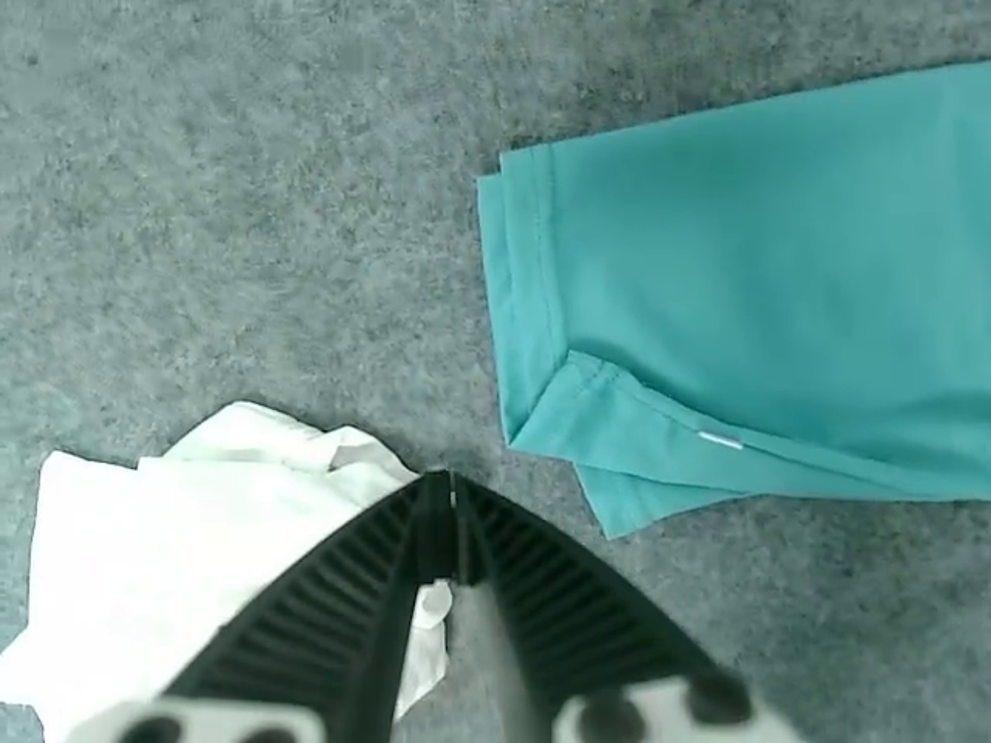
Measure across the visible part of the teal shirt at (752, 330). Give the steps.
True span ≈ 13.7 cm
Opposite edges: (731, 107), (769, 494)
Span in the image = √((769 − 731)² + (494 − 107)²) = 389 px
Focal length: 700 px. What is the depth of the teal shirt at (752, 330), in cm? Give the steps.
Distance = focal length × true span ÷ span in the image = 700 × 13.7 ÷ 389 = 24.7 cm
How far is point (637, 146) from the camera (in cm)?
25.1
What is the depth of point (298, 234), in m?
0.27
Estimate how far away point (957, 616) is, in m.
0.25
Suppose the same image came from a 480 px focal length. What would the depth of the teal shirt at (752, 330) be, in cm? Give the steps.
Distance = focal length × true span ÷ span in the image = 480 × 13.7 ÷ 389 = 16.9 cm
